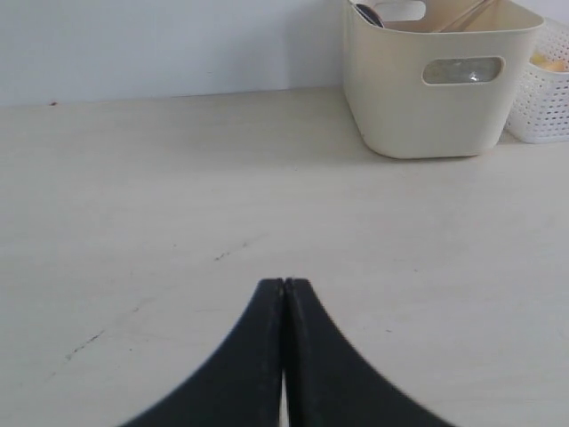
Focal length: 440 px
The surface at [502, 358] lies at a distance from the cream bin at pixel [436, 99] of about 25.5 cm.
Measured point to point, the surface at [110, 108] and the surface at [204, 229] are 32.1 cm apart.
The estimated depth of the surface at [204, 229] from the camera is 40.6 cm.
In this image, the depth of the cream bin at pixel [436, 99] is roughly 44.4 cm.
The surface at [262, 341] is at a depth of 8.3 cm.
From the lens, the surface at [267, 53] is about 63.5 cm away.
